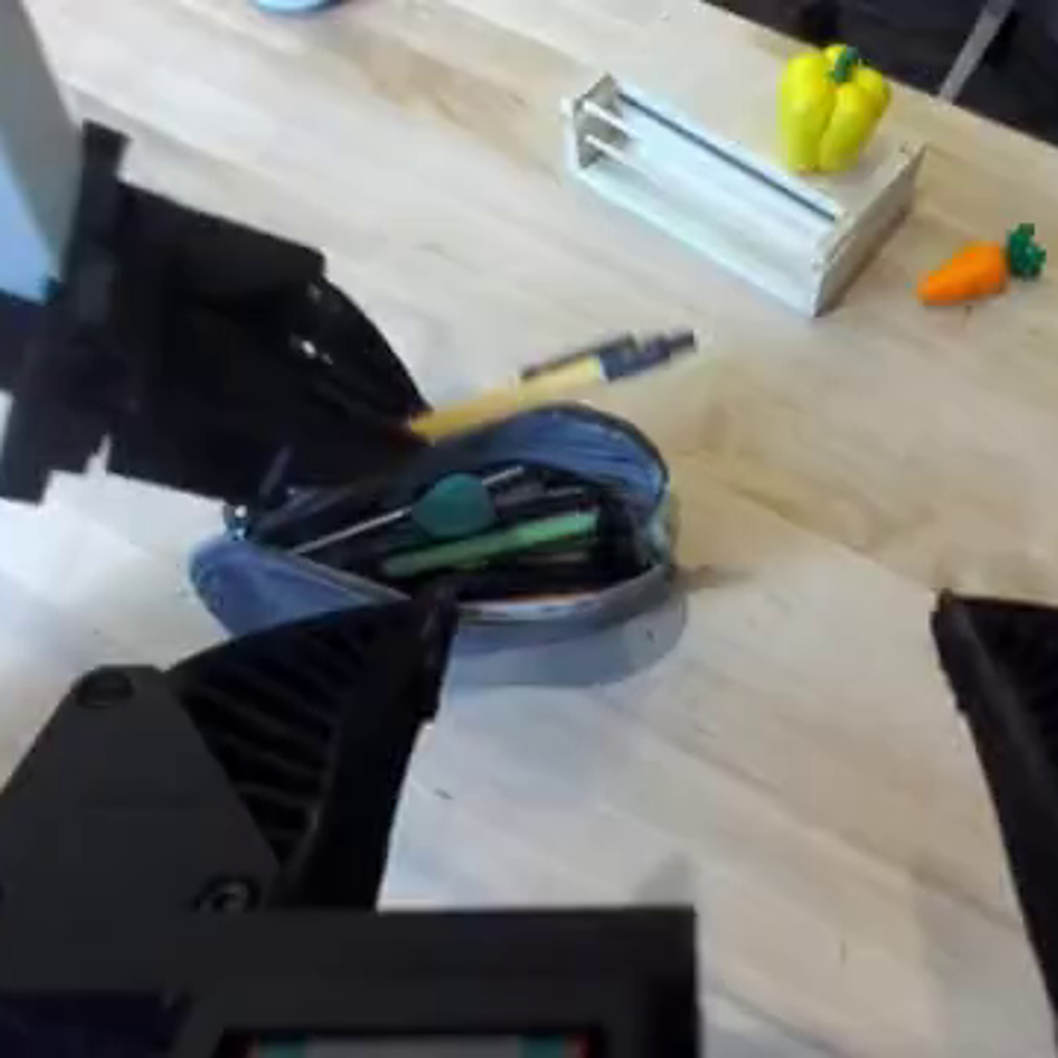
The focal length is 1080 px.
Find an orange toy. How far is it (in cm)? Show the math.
Position in the image: (974, 277)
Endpoints: (920, 295), (1039, 246)
Span in the image = √((1039 − 920)² + (295 − 246)²) = 129 px
Actual span ≈ 7.7 cm
Depth = focal length × actual span / span in the image = 1080 × 7.7 / 129 = 64.5 cm
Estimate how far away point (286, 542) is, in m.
0.501
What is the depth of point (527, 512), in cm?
56.1
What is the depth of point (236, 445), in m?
0.308
